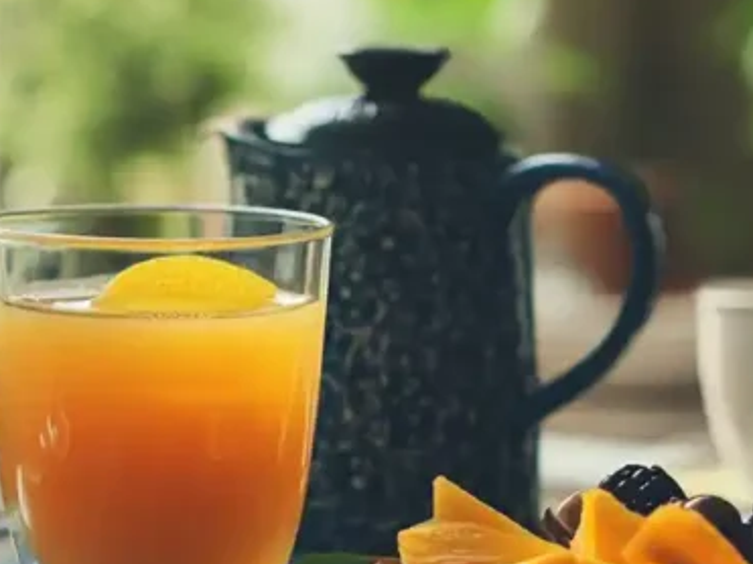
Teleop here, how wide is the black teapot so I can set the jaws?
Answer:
Approximately 5.1 inches
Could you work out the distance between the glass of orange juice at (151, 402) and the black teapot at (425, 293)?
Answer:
Approximately 5.3 inches
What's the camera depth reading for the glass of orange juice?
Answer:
Approximately 38.6 inches
